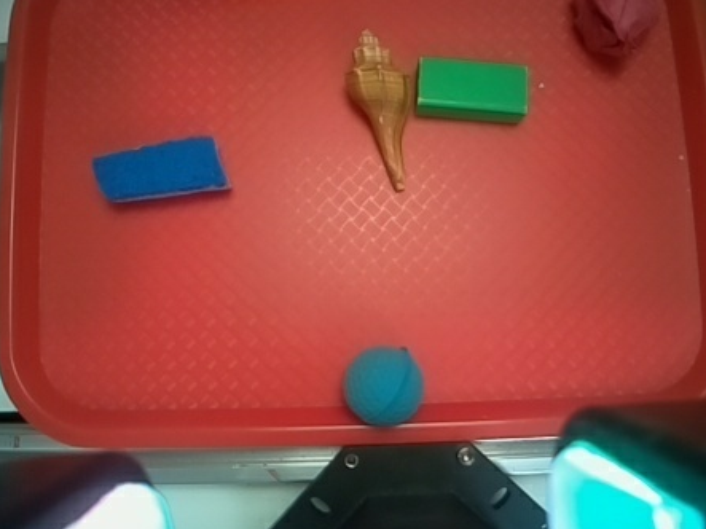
> To grasp the sponge @ (163, 171), what opening width is needed, in millimetres? No need to be exact. Return JSON.
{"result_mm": 29}
> Next: overall length of the sponge @ (163, 171). (in millimetres) No need to be exact. Return JSON.
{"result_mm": 68}
> Let me know the depth of the sponge @ (163, 171). (in millimetres) No need to be exact. Return JSON.
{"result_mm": 270}
